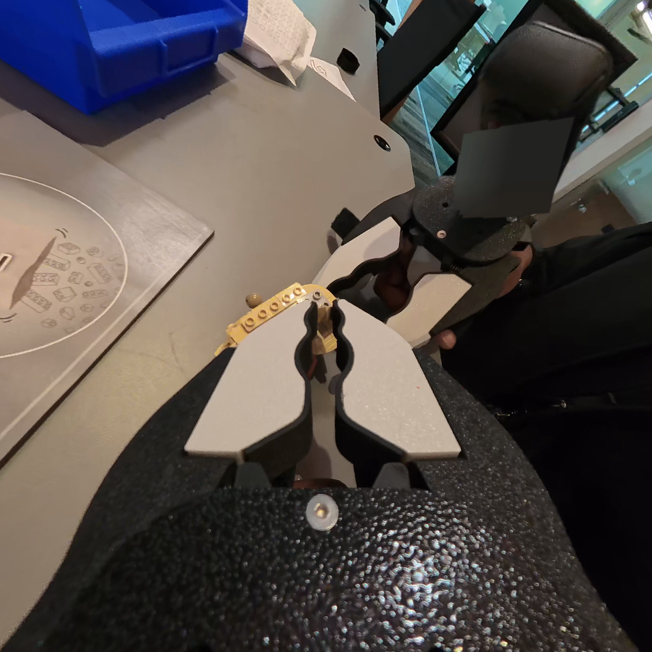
**Question:** Is pixel <412, 206> more distant from the camera than 0.1 m? True or false?
**Answer:** true

**Question:** Any idea how far pixel <412, 206> is from pixel <605, 248>? Round it.
**Answer:** about 0.25 m

**Question:** Find the depth of pixel <608, 158>. Round it.
**Answer:** about 1.56 m

**Question:** Give the depth of pixel <279, 342> relative to the camera. Round it.
**Answer:** about 0.10 m

